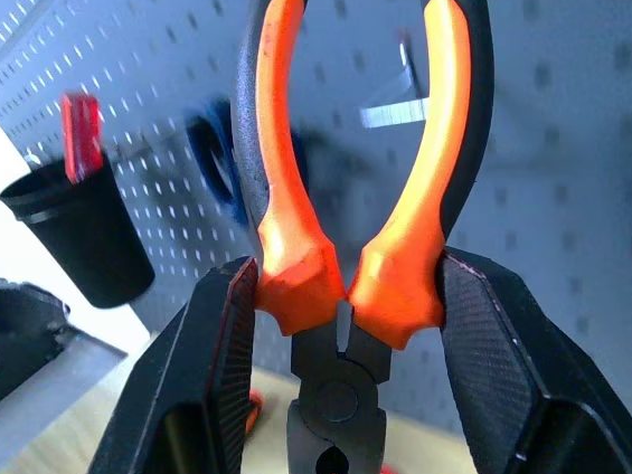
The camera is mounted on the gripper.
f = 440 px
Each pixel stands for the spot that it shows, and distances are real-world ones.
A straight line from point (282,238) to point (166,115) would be 27.5 centimeters long.
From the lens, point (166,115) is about 32.8 centimeters away.
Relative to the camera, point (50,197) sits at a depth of 29.5 centimeters.
